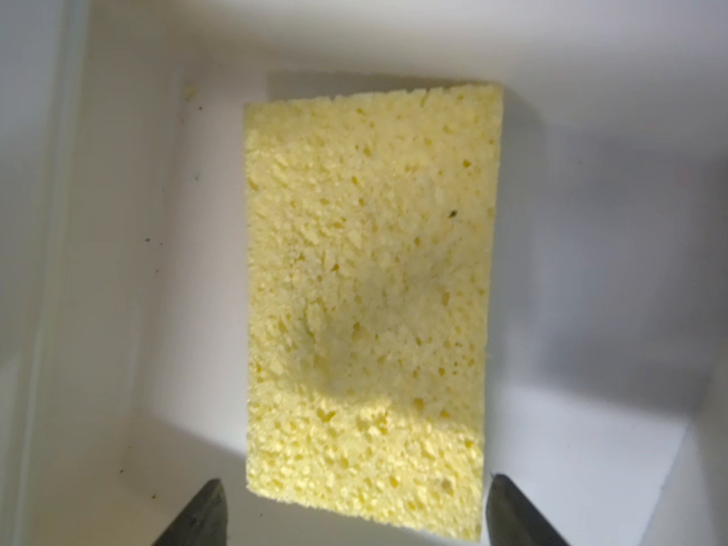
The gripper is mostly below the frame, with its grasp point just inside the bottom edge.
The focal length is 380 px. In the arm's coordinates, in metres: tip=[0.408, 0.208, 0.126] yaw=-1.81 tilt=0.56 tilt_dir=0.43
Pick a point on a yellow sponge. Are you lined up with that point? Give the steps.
Yellow sponge: pixel (368, 300)
Where the gripper would land: (372, 476)
Offset right in the picture ≈ -0.001 m
Offset up in the picture ≈ 0.049 m
Picture right, in the arm's axes = (cos(yaw), sin(yaw)) = (cos(-1.81), sin(-1.81)) = (-0.237, -0.972)
Picture up, in the arm's axes = (-sin(yaw), cos(yaw)) = (0.972, -0.237)
Move = offset right × picture right + offset up × picture up = -0.001 × (-0.237, -0.972) + 0.049 × (0.972, -0.237) = (0.048, -0.011) m
New position = tip + move = (0.408, 0.208) + (0.048, -0.011) = (0.456, 0.197) m
Length of the move = √(0.048² + (-0.011)²) = 0.049 m
Lined up (within 0.02 m)? 0.049 ≥ 0.02, so no
